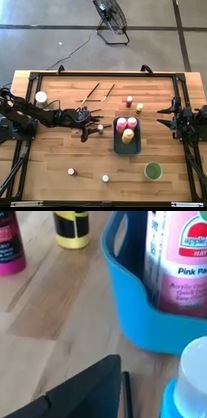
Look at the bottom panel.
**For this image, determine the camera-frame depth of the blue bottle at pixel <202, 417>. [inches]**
The depth is 4 in.

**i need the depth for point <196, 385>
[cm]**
Looks like 10 cm.

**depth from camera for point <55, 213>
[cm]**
It's 31 cm away.

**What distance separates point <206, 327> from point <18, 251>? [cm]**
They're about 18 cm apart.

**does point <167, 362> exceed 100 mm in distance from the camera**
yes

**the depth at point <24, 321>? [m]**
It's roughly 0.26 m from the lens.

